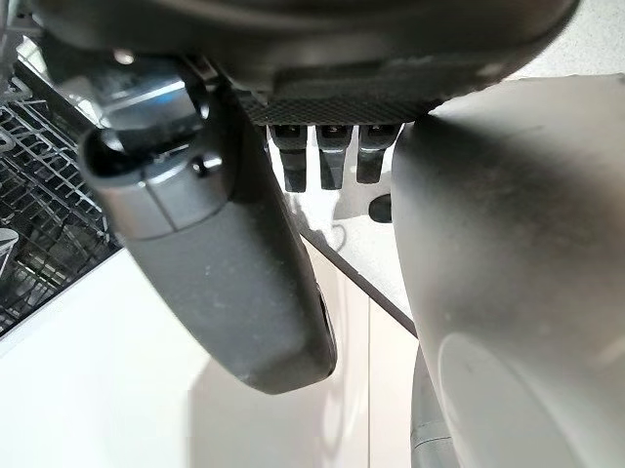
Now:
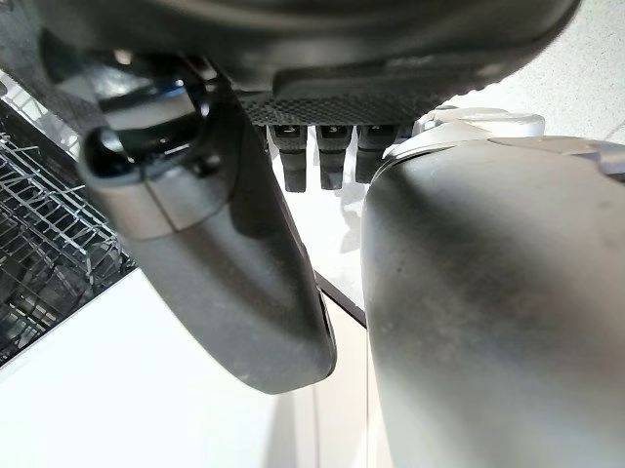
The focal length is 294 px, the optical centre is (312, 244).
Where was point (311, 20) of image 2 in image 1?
on the gripper
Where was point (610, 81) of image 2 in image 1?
out of view
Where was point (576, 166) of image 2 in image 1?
out of view
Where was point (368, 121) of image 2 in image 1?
on the gripper
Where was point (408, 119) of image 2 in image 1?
on the gripper
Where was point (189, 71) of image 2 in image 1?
on the gripper
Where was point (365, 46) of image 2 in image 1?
on the gripper
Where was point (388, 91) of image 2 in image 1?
on the gripper
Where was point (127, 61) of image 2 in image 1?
on the gripper
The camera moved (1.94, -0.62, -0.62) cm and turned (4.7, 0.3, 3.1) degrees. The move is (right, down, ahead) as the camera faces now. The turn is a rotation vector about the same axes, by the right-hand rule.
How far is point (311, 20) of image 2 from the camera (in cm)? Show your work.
In image 1: it moves with the camera, so can't triangulate
Estimated depth ≈ 4.2 cm
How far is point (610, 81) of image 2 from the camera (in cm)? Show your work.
In image 1: out of view, so can't triangulate
Estimated depth ≈ 56.8 cm
